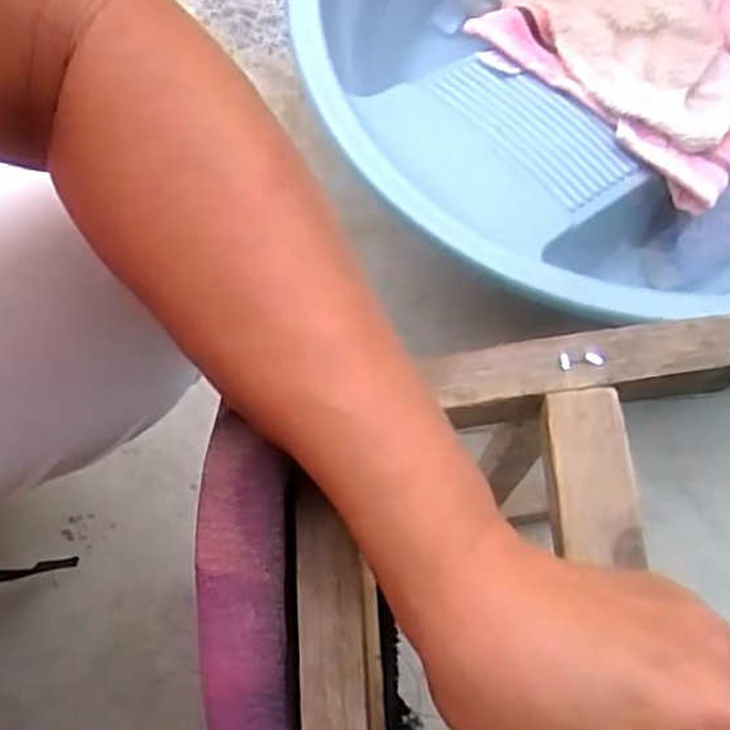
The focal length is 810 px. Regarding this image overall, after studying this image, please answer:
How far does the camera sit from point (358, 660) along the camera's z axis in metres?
0.264

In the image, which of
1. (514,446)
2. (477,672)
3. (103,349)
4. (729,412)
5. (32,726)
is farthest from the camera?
(729,412)

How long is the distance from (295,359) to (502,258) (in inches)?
11.43

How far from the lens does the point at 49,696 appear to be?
1.780ft

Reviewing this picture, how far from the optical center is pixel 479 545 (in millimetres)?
224

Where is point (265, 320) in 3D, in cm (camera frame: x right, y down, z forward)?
(-2.9, -1.2, 23.4)

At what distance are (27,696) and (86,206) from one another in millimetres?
440

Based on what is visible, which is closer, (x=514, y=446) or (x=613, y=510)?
(x=613, y=510)

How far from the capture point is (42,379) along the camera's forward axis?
35.2cm

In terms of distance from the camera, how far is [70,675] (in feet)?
1.803

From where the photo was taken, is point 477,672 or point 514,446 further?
point 514,446

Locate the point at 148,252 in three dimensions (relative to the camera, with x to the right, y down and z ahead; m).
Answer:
(-0.065, -0.033, 0.241)

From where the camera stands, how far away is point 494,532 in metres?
0.229

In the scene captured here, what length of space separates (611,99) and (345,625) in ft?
1.518

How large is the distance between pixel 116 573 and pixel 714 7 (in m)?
0.611

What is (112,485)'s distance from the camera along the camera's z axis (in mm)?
601

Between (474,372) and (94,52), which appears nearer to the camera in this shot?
(94,52)

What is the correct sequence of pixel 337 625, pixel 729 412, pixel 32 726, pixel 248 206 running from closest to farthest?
pixel 248 206, pixel 337 625, pixel 32 726, pixel 729 412

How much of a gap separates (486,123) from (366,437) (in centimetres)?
39.0

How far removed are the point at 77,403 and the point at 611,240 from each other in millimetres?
448

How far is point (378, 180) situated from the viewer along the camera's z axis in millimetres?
511

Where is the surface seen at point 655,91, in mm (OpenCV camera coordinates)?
(200, -187, 614)

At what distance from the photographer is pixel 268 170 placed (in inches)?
9.24
